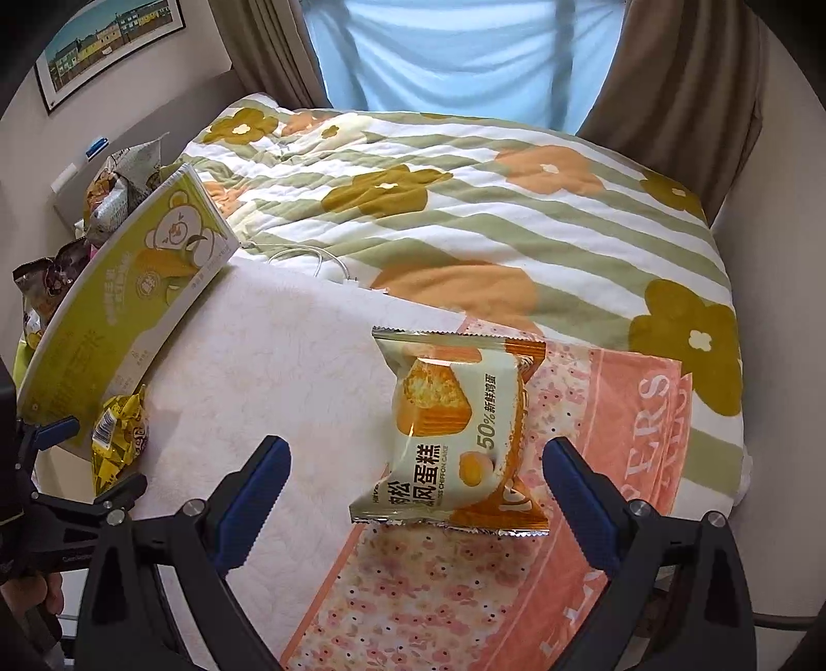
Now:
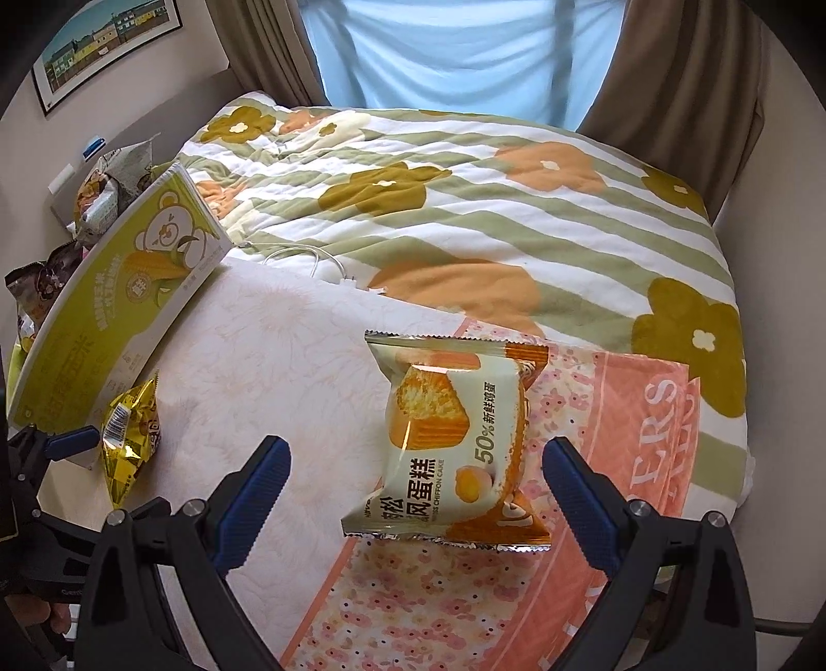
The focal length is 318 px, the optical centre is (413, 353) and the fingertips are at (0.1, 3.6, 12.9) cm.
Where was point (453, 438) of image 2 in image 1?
[457, 425]
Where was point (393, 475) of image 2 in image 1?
[400, 461]
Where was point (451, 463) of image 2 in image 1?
[455, 449]
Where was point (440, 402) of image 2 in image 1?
[444, 392]
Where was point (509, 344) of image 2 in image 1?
[508, 340]
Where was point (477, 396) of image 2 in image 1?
[478, 387]
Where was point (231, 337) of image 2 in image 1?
[239, 334]
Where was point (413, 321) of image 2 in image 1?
[417, 319]
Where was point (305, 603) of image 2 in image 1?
[312, 591]
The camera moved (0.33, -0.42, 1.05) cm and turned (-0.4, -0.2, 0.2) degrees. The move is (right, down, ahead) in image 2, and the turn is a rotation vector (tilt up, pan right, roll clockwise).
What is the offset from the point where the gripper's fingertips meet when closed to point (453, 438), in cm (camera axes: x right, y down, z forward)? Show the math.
Match in image 1: (457, 425)
Lens distortion: too large to triangulate
Depth by eye ≈ 13.5 cm
Right of the camera = (x − centre x) × depth / focal length = (453 − 413) × 13.5 / 318 = 1.7 cm
Down from the camera = (y − centre y) × depth / focal length = (438 − 353) × 13.5 / 318 = 3.6 cm
Offset = (right, down, depth) − fingertips = (1.7, 3.6, 13.5) − (0.1, 3.6, 12.9) = (1.6, 0.0, 0.6) cm
Between the fingers? maybe
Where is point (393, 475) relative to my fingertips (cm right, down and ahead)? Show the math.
Match in image 1: (400, 461)
Lens distortion: too large to triangulate
Depth by eye ≈ 13.0 cm
Right of the camera ≈ -0.8 cm
Down from the camera ≈ 5.3 cm
Offset = (right, down, depth) − fingertips = (-0.8, 5.3, 13.0) − (0.1, 3.6, 12.9) = (-0.9, 1.7, 0.1) cm
Between the fingers? maybe
